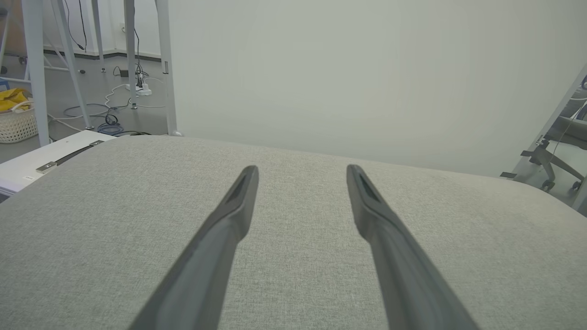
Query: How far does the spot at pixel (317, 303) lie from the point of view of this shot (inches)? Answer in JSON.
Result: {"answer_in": 8.2}
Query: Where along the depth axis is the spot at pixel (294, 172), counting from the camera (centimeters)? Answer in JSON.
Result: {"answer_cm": 39.2}
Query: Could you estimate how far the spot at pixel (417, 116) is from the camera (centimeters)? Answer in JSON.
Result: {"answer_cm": 68.0}
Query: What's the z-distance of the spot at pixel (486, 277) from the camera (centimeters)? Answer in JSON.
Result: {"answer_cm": 25.9}
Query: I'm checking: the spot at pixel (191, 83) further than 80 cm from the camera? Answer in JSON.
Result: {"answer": false}
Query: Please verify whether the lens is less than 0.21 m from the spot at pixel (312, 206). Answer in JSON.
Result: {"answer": false}
